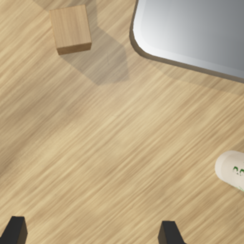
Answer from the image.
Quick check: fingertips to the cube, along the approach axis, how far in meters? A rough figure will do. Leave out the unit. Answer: 0.21
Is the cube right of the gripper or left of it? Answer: left
